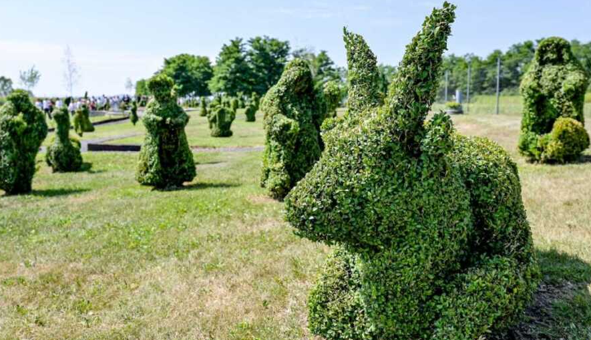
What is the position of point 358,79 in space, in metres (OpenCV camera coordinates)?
(0.61, -0.87, 4.66)

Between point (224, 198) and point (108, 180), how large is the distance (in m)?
5.26

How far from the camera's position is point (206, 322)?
17.8 feet

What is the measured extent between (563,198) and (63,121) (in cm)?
1486

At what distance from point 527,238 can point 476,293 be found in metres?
1.04

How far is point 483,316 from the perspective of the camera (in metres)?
4.09

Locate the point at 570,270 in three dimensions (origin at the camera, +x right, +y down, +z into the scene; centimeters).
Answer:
(341, 125, 613)

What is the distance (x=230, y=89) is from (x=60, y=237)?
5946 centimetres

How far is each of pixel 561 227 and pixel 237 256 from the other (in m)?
5.15

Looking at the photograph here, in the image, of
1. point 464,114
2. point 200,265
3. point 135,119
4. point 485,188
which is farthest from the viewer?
point 135,119

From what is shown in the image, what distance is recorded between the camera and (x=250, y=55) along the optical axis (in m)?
70.1

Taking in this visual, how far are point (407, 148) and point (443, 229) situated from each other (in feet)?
2.43

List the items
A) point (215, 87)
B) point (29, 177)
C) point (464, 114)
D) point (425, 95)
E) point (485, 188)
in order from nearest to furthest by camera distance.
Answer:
point (425, 95) → point (485, 188) → point (29, 177) → point (464, 114) → point (215, 87)

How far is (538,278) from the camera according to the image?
4732 millimetres

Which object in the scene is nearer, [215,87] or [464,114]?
[464,114]

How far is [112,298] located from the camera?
6143mm

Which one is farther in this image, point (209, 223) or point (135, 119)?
point (135, 119)

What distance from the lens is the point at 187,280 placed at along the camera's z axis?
6.59 metres

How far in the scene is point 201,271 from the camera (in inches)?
271

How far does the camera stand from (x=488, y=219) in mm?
4527

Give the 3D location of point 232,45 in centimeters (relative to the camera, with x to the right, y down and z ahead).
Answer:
(-986, -1949, 7533)

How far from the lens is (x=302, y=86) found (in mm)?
10798

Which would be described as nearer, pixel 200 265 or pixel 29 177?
pixel 200 265
